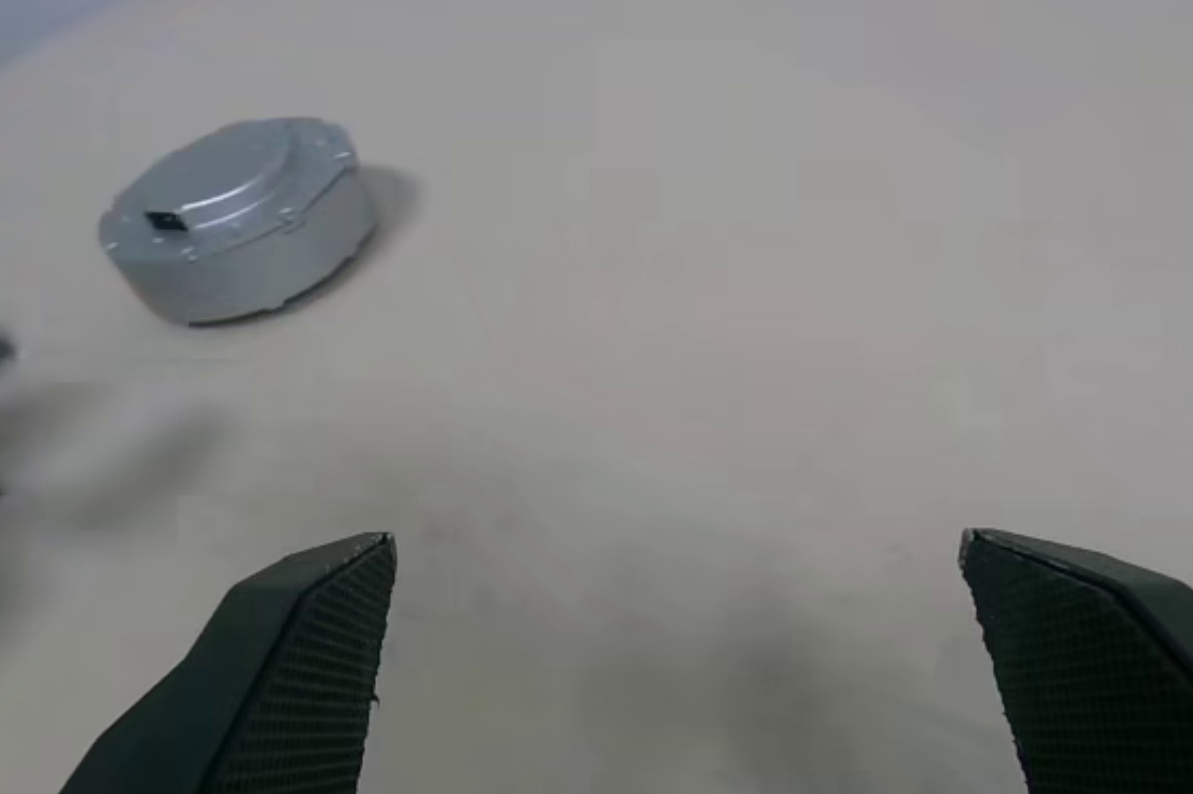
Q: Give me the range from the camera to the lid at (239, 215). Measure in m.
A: about 0.285 m
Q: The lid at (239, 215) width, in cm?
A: about 8.9 cm
